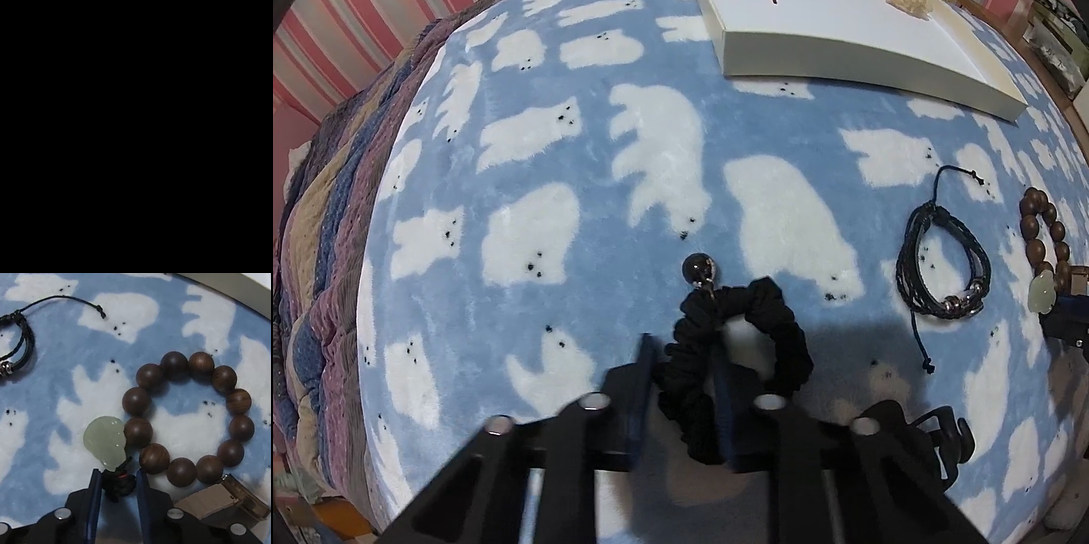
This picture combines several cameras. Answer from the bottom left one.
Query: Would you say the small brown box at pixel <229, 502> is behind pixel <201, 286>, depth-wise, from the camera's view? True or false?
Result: false
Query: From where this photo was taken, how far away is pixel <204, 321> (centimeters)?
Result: 16 centimeters or so.
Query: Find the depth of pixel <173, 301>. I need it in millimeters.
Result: The depth is 162 millimeters.
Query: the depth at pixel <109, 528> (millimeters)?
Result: 122 millimeters.
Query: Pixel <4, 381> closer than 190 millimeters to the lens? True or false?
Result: true
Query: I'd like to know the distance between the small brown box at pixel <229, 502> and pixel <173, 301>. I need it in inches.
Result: Approximately 6 inches.
